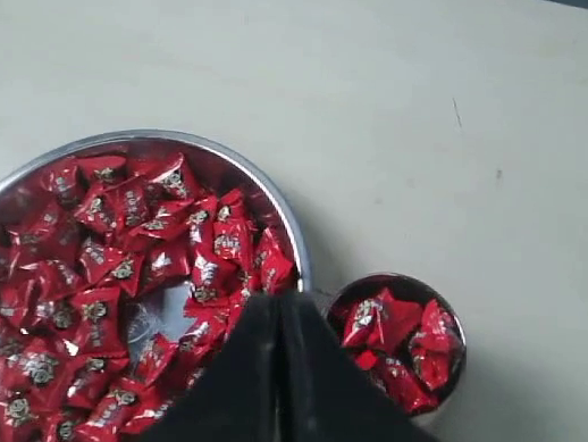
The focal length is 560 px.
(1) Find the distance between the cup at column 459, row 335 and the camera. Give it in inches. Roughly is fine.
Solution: That's 10 inches.
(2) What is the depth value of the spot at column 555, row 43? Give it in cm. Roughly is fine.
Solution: 43 centimeters or so.
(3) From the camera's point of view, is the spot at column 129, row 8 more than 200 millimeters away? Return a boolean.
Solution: True
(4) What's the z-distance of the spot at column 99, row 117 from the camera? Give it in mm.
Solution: It's 434 millimeters away.
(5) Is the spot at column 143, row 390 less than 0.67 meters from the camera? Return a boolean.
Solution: True
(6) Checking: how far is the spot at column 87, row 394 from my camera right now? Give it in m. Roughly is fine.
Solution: Somewhere near 0.32 meters.
